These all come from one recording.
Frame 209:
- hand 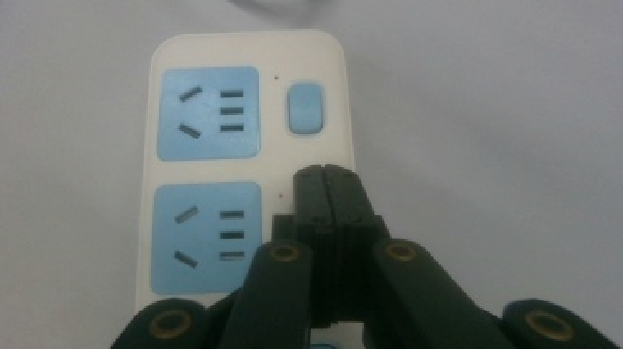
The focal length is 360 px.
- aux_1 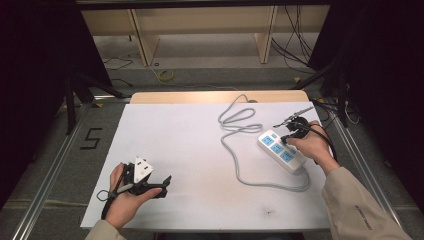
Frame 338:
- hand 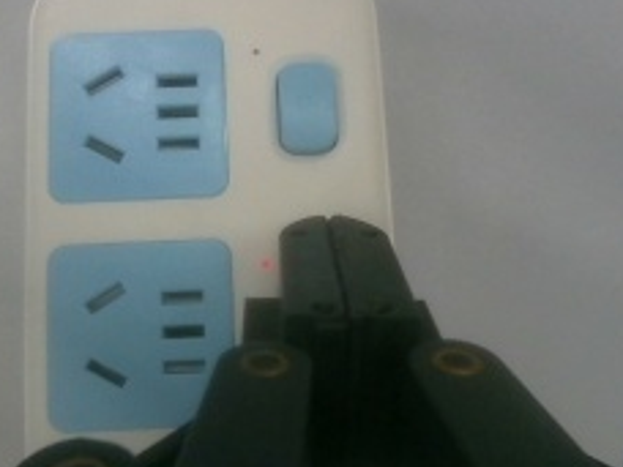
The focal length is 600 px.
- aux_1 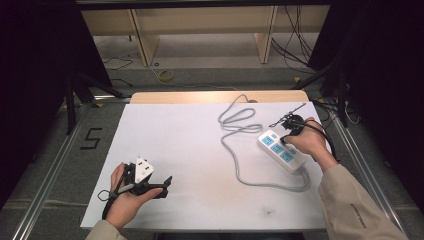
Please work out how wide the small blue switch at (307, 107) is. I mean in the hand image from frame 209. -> 0.011 m.
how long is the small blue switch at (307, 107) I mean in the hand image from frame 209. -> 0.018 m.
